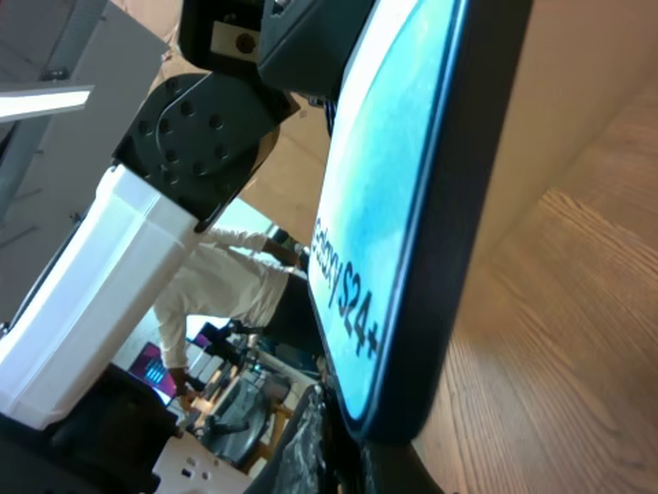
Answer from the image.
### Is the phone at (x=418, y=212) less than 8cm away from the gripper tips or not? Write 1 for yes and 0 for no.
1

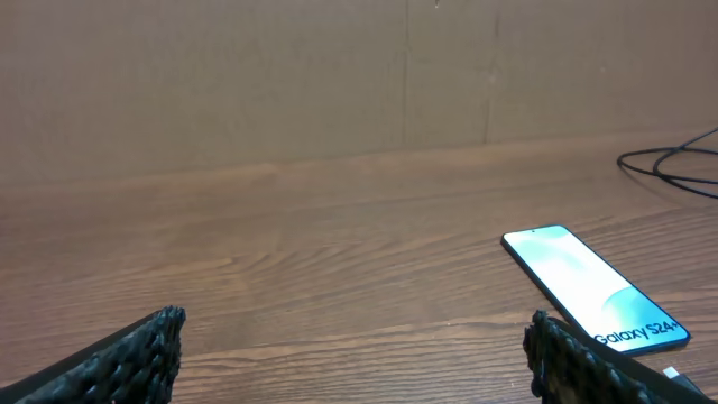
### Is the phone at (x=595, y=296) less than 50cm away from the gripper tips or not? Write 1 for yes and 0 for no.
1

